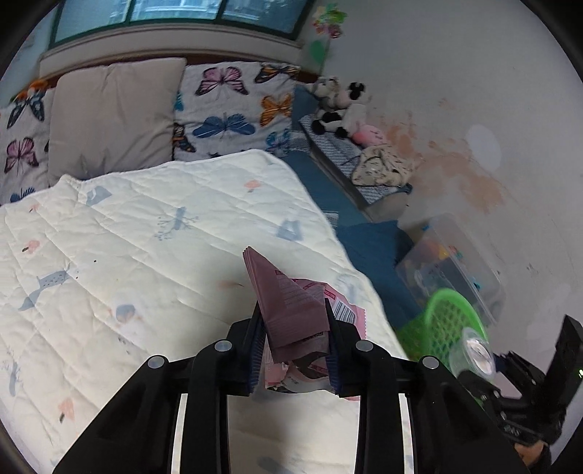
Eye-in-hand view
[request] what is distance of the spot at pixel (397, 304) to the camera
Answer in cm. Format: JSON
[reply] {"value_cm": 69.1}
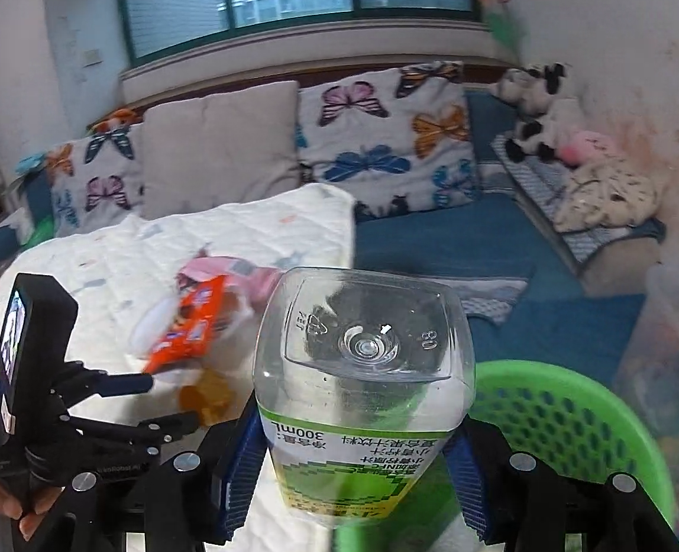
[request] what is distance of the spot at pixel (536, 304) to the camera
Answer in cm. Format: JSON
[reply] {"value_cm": 73.4}
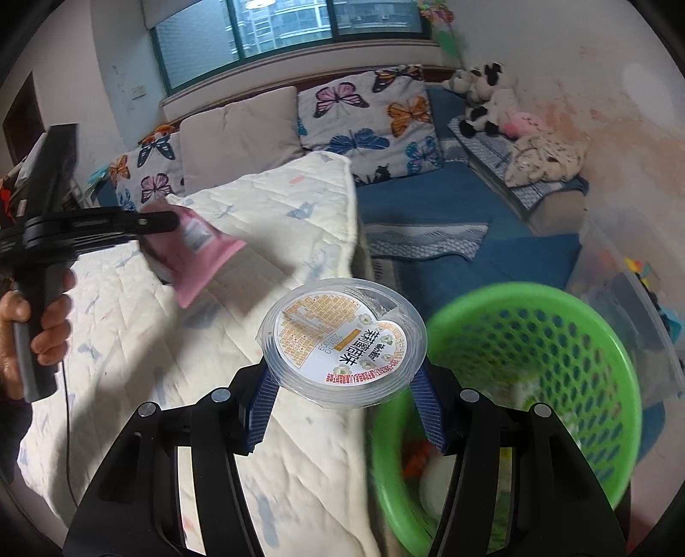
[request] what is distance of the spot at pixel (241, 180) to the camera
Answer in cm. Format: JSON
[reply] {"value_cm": 47.7}
